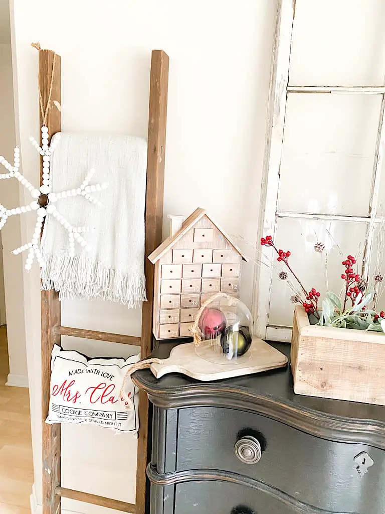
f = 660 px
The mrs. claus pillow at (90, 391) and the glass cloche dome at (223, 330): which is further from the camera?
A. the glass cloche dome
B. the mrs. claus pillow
B
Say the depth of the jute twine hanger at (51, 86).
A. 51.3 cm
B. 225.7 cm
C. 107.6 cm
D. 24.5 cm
B
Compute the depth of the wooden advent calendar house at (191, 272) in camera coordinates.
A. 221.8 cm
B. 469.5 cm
A
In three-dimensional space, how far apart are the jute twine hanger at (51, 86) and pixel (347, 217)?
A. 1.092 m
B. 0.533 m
A
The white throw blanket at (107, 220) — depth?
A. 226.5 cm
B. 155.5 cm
A
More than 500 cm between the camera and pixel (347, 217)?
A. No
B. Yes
A
